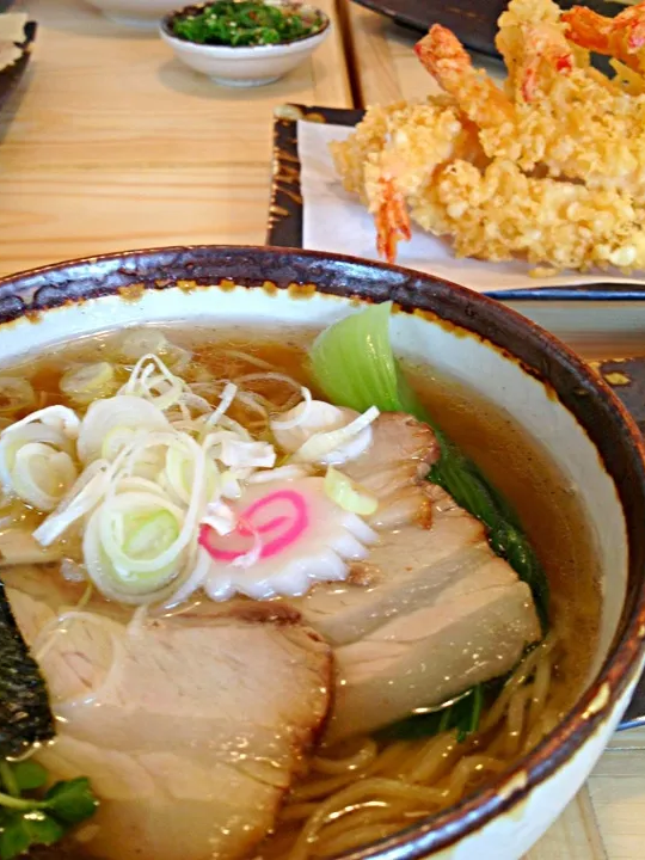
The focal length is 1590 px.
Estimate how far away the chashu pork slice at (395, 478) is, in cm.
38.0
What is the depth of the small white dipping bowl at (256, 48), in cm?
71.4
